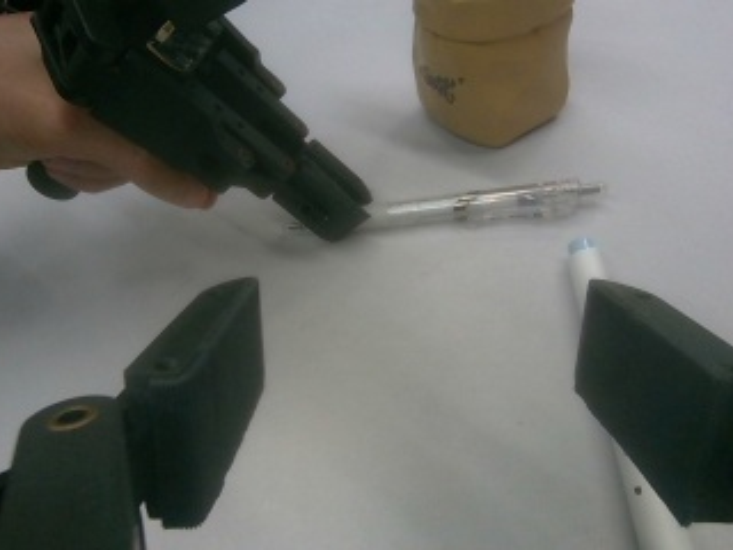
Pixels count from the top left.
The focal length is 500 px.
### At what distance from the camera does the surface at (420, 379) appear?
Relative to the camera, the surface at (420, 379) sits at a depth of 18.3 cm.

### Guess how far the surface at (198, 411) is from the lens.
Seen from the camera, the surface at (198, 411) lies at a depth of 6.8 cm.

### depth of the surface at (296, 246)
Along the camera's viewing axis, the surface at (296, 246) is 24.6 cm out.

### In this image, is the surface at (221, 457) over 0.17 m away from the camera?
no

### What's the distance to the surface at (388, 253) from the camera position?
In camera coordinates, the surface at (388, 253) has a depth of 23.0 cm.

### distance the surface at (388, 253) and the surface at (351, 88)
Between the surface at (388, 253) and the surface at (351, 88), the distance is 16.6 cm.

